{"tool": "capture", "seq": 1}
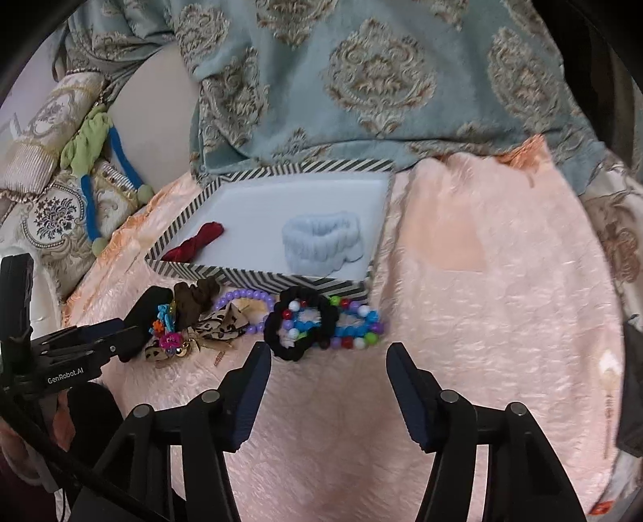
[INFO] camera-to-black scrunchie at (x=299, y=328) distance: 20.4 cm
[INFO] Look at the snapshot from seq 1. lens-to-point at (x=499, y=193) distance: 26.0 cm
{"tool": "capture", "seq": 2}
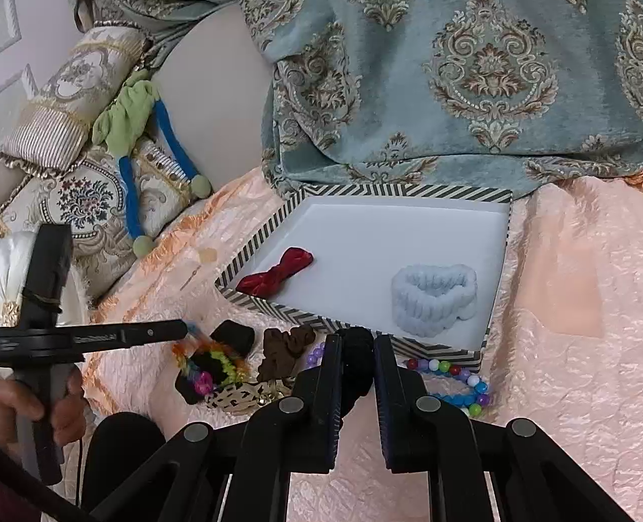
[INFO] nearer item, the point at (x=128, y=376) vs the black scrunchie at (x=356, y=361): The black scrunchie at (x=356, y=361)
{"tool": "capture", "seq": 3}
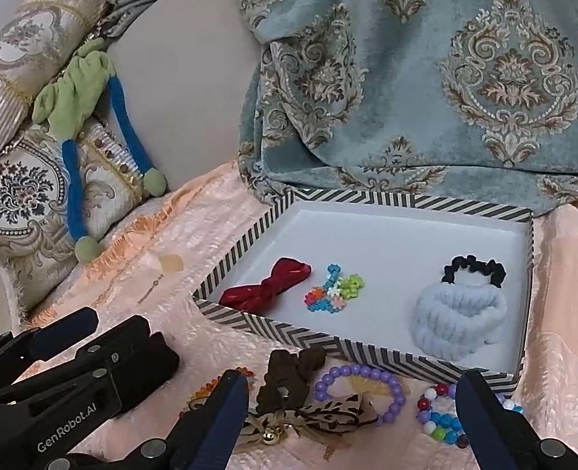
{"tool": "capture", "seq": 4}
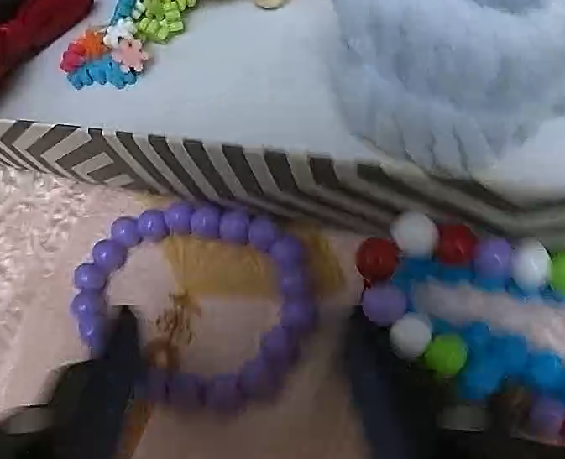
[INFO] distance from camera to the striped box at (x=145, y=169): 13.8 cm
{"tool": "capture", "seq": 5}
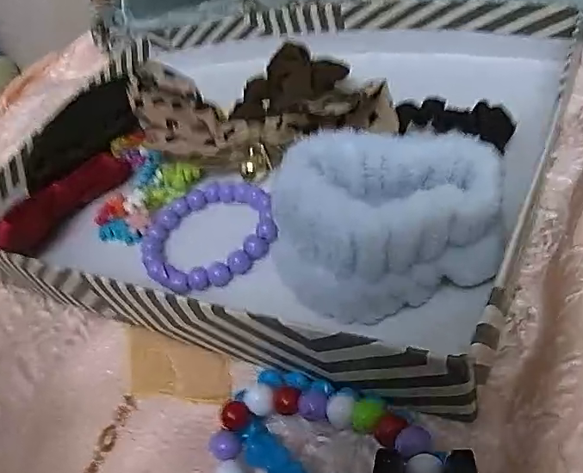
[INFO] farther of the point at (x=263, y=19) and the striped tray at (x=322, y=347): The point at (x=263, y=19)
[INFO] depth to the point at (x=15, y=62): 79.4 cm
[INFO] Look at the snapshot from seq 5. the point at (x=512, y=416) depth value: 12.6 cm
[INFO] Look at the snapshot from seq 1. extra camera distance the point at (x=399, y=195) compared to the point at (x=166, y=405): 11.9 cm
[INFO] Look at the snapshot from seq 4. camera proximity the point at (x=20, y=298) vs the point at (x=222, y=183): The point at (x=222, y=183)
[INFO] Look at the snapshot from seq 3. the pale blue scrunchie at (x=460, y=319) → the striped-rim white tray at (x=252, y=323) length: 19.0 cm
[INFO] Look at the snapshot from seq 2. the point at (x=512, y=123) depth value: 36.3 cm
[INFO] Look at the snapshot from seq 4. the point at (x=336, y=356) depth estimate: 12.1 cm
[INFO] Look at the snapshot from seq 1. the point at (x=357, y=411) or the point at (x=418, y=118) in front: The point at (x=357, y=411)
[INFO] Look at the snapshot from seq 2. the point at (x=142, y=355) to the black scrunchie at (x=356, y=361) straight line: 39.4 cm
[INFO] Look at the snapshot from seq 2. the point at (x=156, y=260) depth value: 62.2 cm
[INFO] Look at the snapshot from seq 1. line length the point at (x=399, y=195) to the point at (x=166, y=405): 36.5 cm
